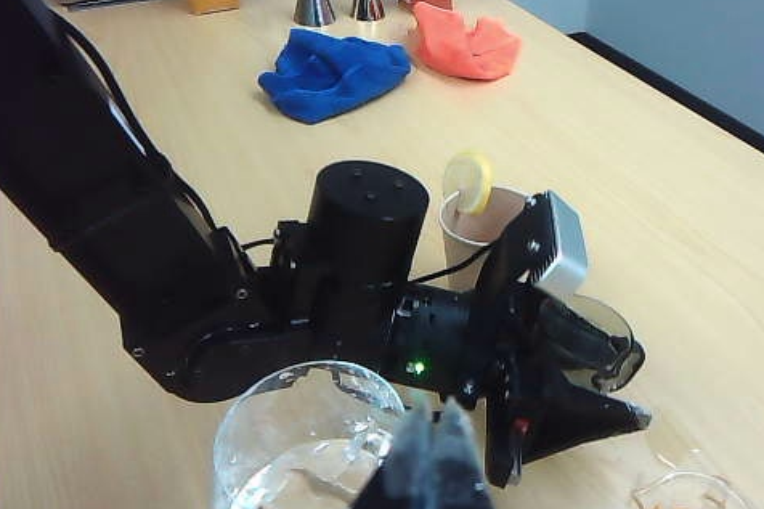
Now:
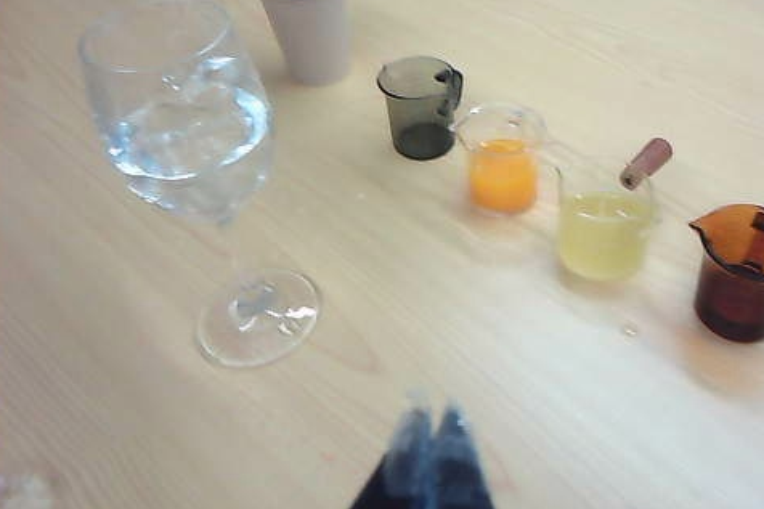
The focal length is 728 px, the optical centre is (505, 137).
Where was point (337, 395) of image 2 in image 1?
out of view
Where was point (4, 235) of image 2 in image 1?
[105, 457]
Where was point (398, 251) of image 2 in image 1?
out of view
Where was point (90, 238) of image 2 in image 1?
[190, 494]
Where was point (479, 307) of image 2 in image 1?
out of view
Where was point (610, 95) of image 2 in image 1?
out of view
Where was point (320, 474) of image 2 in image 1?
out of view
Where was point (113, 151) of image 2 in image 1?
out of view
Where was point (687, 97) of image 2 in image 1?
out of view
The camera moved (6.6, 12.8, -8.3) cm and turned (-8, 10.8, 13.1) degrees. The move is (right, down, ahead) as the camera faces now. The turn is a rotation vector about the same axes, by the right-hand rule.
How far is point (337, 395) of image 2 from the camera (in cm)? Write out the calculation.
In image 1: out of view, so can't triangulate
Depth ≈ 40.7 cm
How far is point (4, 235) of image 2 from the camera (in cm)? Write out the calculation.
In image 1: (105, 457)
Lens distortion: small
Corrected for the turn = (105, 457) rotated by (8, -10.8, -13.1) degrees = (19, 473)
Disparity in y = 473 − 235 = 238 px
Pixels from centre = 473 − 137 = 336 px
Depth = (focal length × move down − pixels from centre × move ahead) / disparity = (728 × 12.8 − 336 × (-8.3)) / 238 = (9318.4 − (-2788.8)) / 238 = 12107.2 / 238 = 50.9 cm
